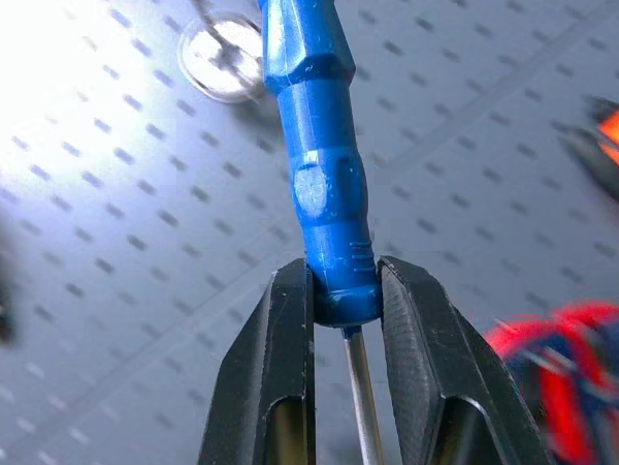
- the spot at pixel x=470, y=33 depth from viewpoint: 28.5 cm
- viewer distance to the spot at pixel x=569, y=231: 26.8 cm
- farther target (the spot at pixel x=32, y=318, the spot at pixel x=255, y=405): the spot at pixel x=32, y=318
